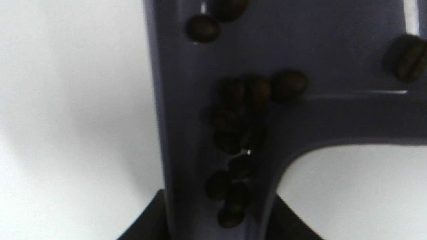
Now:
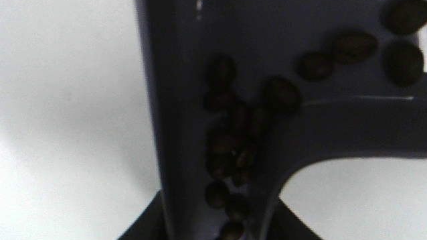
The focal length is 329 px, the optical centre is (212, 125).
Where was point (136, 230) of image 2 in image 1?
on the gripper
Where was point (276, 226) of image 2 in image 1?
on the gripper
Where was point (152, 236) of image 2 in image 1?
on the gripper
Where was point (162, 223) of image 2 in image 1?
on the gripper
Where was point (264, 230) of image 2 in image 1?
on the gripper
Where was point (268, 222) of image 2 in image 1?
on the gripper
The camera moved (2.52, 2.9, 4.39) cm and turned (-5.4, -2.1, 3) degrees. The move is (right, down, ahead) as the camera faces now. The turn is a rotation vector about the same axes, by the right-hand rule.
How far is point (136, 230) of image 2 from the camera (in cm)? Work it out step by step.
Match in image 1: it moves with the camera, so can't triangulate
Estimated depth: about 8.9 cm
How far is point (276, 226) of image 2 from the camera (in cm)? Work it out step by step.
Match in image 1: it moves with the camera, so can't triangulate
Estimated depth: about 9.1 cm
